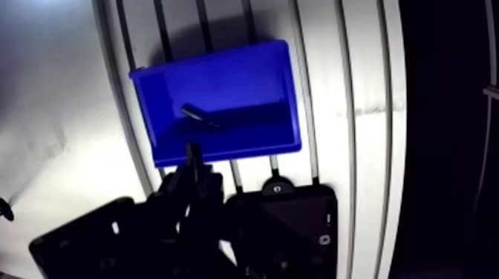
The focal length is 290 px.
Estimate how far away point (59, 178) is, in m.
0.384
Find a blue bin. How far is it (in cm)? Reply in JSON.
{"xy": [232, 82], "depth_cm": 31.4}
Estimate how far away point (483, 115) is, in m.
1.145
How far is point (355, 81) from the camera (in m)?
0.302
